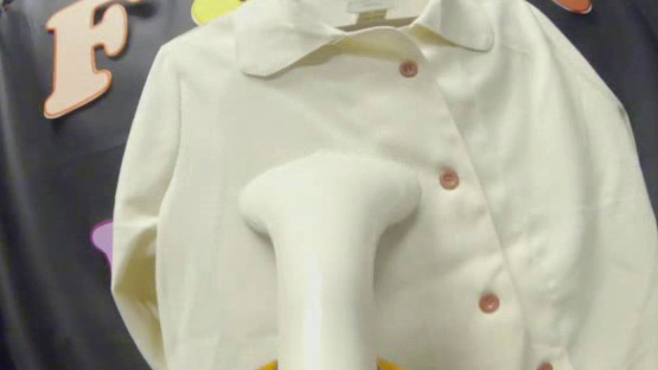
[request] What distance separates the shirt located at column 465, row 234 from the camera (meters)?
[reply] 0.246 meters
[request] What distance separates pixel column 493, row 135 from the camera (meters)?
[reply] 0.273 meters
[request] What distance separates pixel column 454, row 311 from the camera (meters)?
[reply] 0.230 meters
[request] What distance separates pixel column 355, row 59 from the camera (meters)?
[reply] 0.280 meters
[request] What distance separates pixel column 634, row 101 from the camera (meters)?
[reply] 0.653 meters
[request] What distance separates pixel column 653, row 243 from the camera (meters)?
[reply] 0.238 meters
